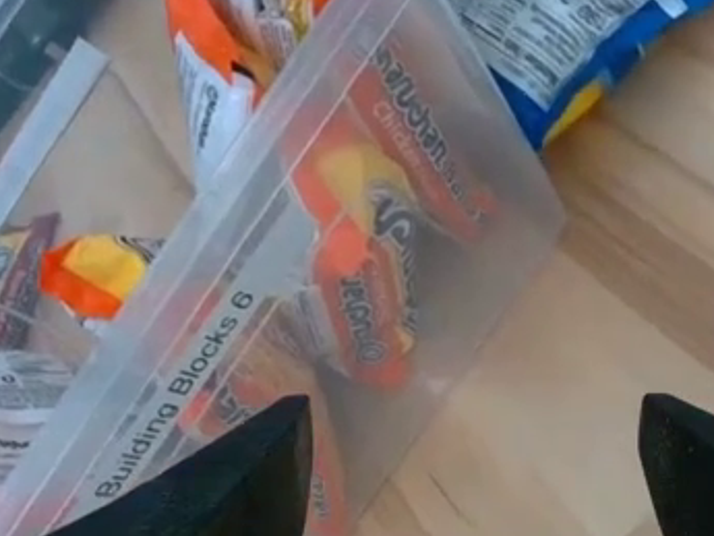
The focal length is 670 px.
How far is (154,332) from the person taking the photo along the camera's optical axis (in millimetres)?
143

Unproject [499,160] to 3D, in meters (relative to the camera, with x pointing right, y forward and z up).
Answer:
(0.046, 0.216, 0.034)

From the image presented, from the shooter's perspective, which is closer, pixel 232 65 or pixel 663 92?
pixel 232 65

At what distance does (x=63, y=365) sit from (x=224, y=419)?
0.12m

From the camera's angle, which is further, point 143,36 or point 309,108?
point 143,36

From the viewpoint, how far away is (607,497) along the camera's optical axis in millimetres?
211

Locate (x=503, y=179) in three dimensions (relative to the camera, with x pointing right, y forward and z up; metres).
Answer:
(0.049, 0.223, 0.029)

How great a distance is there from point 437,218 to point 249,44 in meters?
0.09

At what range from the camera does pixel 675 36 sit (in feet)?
0.86

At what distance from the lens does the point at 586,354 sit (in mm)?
233

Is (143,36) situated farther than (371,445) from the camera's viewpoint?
Yes

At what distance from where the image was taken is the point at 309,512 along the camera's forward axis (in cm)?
24.3

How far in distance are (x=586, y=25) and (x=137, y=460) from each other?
0.20m

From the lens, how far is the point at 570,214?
0.26 metres

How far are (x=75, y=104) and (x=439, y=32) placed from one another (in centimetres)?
17.5

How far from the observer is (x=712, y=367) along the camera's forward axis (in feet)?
0.68

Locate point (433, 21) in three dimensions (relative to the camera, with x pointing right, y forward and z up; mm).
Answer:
(19, 162, 58)

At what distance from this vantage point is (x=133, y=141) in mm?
476

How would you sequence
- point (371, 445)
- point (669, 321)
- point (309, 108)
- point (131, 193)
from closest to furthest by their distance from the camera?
point (309, 108) → point (669, 321) → point (371, 445) → point (131, 193)

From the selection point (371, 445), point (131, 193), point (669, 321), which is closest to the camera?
point (669, 321)

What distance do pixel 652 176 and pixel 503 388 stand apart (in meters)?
0.10

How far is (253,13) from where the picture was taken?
227mm

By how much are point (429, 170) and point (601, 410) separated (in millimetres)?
102
